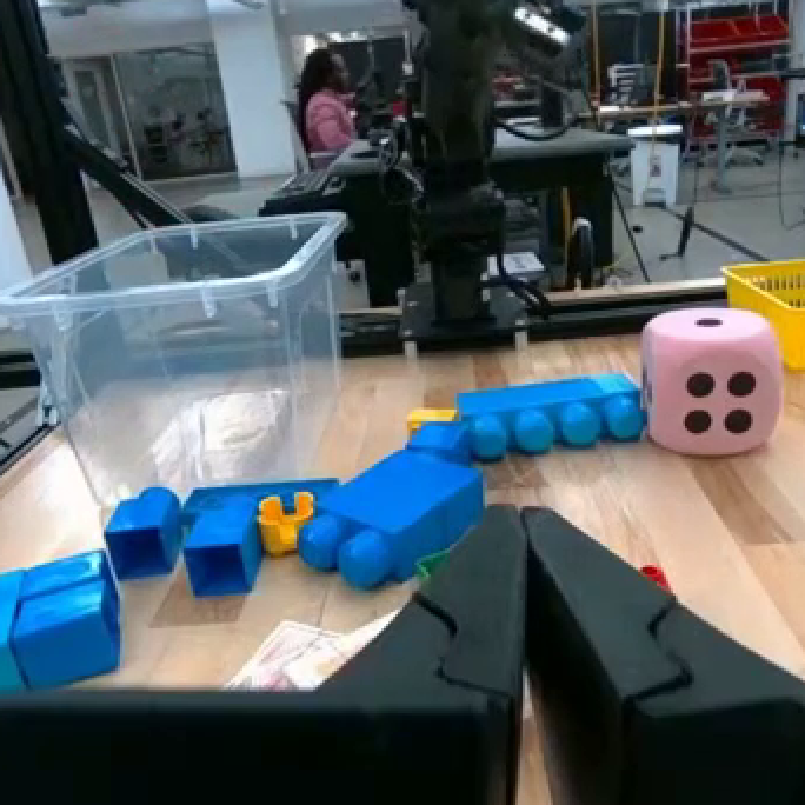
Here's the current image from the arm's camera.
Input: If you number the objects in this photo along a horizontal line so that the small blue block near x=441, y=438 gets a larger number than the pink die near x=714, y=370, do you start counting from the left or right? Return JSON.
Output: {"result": "right"}
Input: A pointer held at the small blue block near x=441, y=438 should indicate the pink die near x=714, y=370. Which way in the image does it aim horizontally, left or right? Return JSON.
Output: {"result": "right"}
